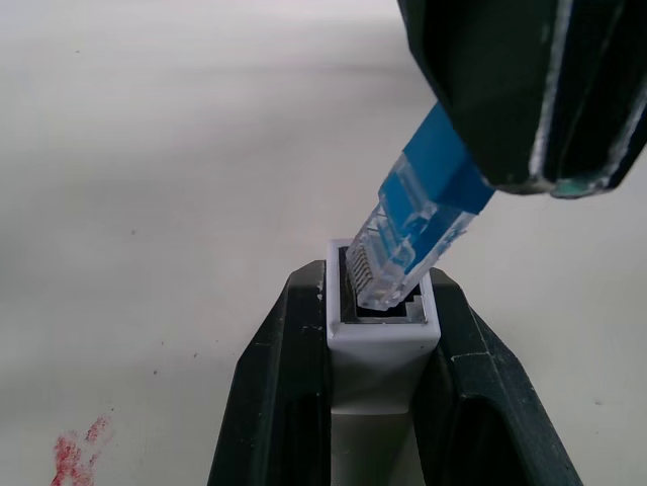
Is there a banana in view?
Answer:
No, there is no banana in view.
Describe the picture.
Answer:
Black gripper fingers hold a white coupler while a clear plug on a blue cable is held at an angle by its opening, above a pale surface with red marks.
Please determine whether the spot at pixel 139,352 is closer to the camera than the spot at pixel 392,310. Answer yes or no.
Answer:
no
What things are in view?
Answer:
Blue cable with clear plug, white coupler, black gripper fingers, pale surface, red marks
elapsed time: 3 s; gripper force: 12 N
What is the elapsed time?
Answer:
3 s
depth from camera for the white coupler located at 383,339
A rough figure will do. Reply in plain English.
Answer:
About 64 mm.
